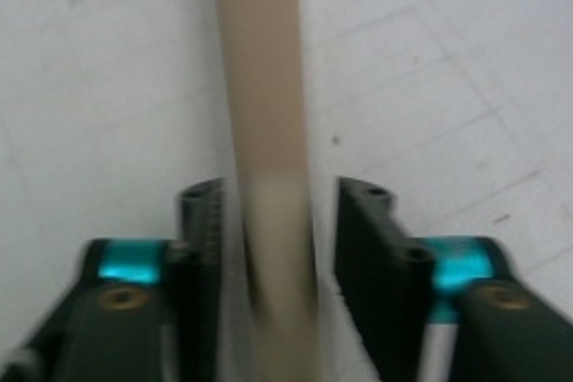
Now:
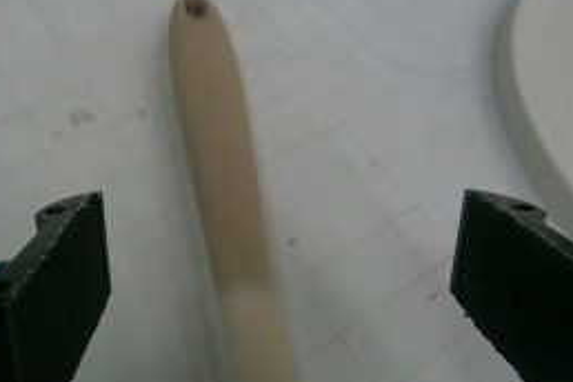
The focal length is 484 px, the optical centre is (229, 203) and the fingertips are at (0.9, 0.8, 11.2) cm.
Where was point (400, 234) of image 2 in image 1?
[470, 143]
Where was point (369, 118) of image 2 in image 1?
[447, 4]
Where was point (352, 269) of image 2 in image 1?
[404, 179]
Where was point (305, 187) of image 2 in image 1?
[358, 79]
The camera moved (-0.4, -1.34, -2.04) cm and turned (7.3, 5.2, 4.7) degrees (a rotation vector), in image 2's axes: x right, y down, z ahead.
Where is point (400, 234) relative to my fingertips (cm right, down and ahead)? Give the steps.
Same point in image 1: (470, 143)
Lens distortion: small
Corrected for the turn = (470, 143) rotated by (-7.3, -5.2, -4.7) degrees = (412, 189)
Disparity in y = 189 − 234 = -45 px
Pixels from centre = 189 − 203 = -14 px
Depth = (focal length × move down − pixels from centre × move ahead) ÷ disparity = (484 × (-1.34) − (-14) × (-2.04)) ÷ (-45) = (-648.56 − 28.56) ÷ (-45) = -677.12 ÷ (-45) = 15.0 cm
Right of the camera = (x − centre x) × depth ÷ focal length = (400 − 229) × 15.0 ÷ 484 = 5.3 cm
Down from the camera = (y − centre y) × depth ÷ focal length = (234 − 203) × 15.0 ÷ 484 = 1.0 cm
Offset = (right, down, depth) − fingertips = (5.3, 1.0, 15.0) − (0.9, 0.8, 11.2) = (4.4, 0.2, 3.8) cm
Would closing now pinch that exact spot? no
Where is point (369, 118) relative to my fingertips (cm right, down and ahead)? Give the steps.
Same point in image 1: (447, 4)
Lens distortion: small
Corrected for the turn = (447, 4) rotated by (-7.3, -5.2, -4.7) degrees = (375, 64)
Disparity in y = 64 − 118 = -54 px
Pixels from centre = 64 − 203 = -139 px
Depth = (focal length × move down − pixels from centre × move ahead) ÷ disparity = (484 × (-1.34) − (-139) × (-2.04)) ÷ (-54) = (-648.56 − 283.56) ÷ (-54) = -932.12 ÷ (-54) = 17.3 cm
Right of the camera = (x − centre x) × depth ÷ focal length = (369 − 229) × 17.3 ÷ 484 = 5.0 cm
Down from the camera = (y − centre y) × depth ÷ focal length = (118 − 203) × 17.3 ÷ 484 = -3.0 cm
Offset = (right, down, depth) − fingertips = (5.0, -3.0, 17.3) − (0.9, 0.8, 11.2) = (4.1, -3.8, 6.1) cm
Would closing now pinch that exact spot? no
